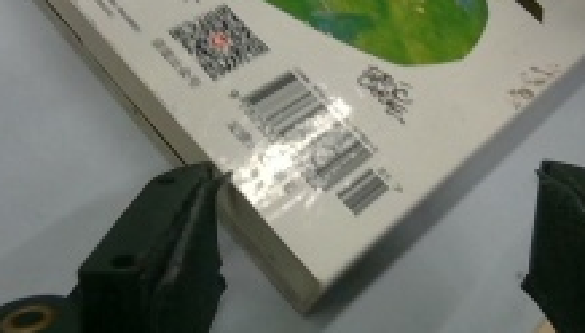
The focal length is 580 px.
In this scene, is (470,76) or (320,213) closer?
(320,213)

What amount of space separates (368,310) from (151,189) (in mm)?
53

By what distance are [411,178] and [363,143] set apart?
0.014 metres

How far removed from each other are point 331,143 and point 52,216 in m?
0.054

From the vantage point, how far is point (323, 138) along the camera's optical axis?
109 millimetres

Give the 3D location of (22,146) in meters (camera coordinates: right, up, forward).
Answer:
(-0.052, 0.004, 0.116)

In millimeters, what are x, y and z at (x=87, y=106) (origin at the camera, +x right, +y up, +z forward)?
(-42, 13, 123)

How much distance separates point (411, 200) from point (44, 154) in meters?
0.073

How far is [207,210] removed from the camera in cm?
8.7

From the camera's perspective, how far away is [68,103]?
0.403 ft

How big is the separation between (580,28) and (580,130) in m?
0.029

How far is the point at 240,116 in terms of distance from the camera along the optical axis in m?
0.118

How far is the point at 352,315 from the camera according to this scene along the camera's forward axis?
0.376ft

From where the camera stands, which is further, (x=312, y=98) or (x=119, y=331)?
(x=312, y=98)

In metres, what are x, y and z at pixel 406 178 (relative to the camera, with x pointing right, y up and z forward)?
(0.023, -0.002, 0.115)

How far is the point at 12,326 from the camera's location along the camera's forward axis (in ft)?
0.204

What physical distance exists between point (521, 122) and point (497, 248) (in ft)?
0.129

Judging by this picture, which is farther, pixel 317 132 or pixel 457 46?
pixel 457 46

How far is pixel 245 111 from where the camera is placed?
119 millimetres

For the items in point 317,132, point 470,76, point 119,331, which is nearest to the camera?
point 119,331

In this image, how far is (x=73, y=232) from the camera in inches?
4.35

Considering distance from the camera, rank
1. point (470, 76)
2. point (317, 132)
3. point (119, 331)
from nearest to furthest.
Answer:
1. point (119, 331)
2. point (317, 132)
3. point (470, 76)

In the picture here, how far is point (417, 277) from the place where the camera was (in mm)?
122
